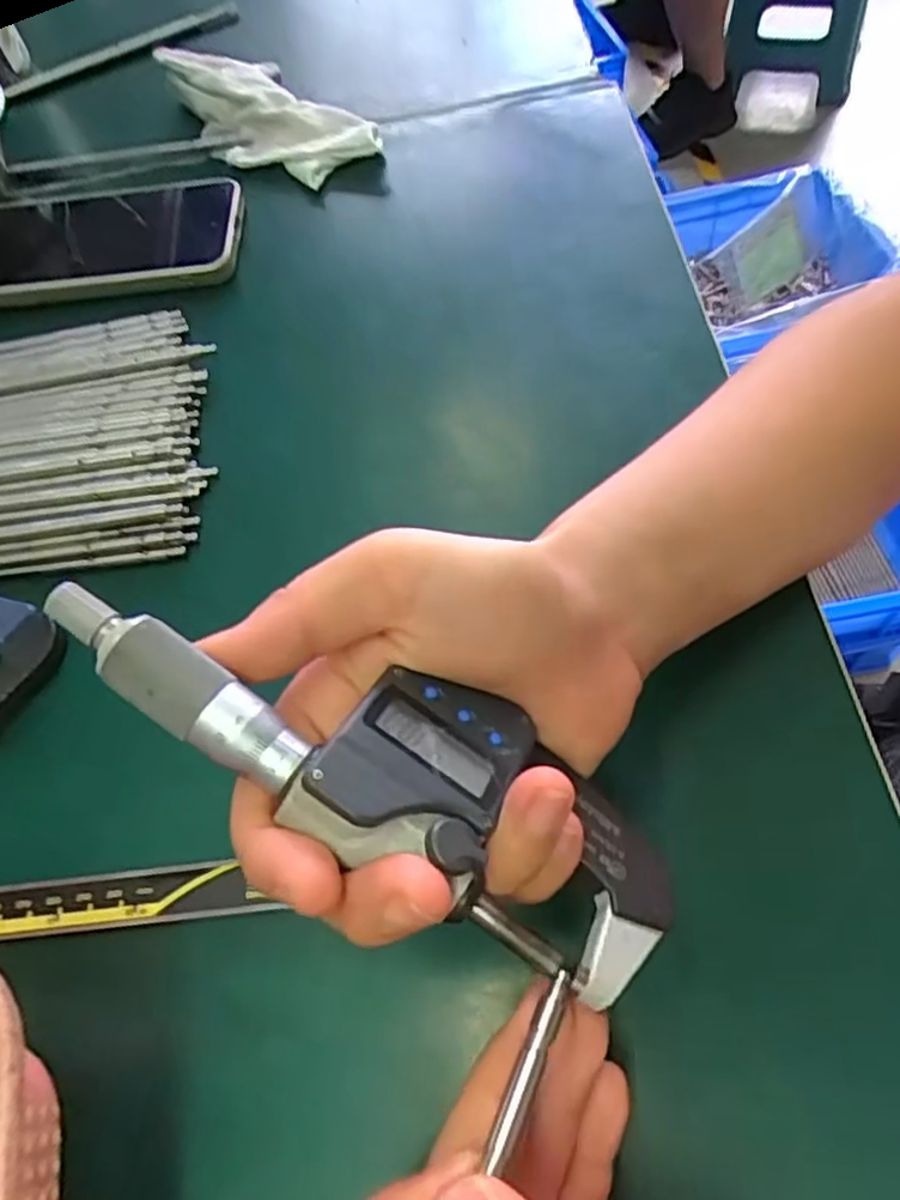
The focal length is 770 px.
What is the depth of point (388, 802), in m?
0.16
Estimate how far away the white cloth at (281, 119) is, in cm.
43.4
